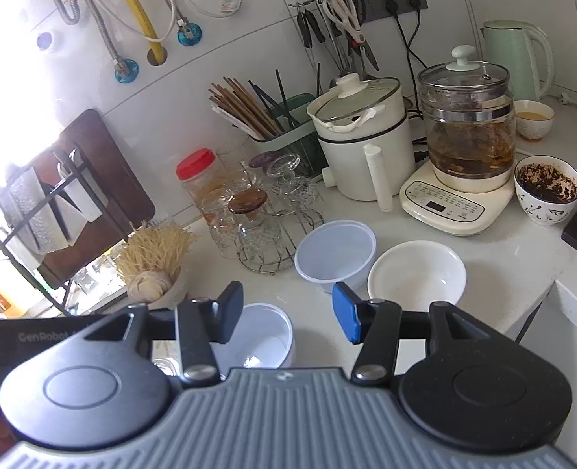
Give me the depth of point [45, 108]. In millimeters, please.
roughly 450 mm
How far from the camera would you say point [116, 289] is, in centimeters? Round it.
roughly 60 cm
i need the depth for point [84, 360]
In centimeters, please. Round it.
roughly 5 cm
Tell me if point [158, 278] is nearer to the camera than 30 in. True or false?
true
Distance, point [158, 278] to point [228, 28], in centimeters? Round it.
roughly 52 cm
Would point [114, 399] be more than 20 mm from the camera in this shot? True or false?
true
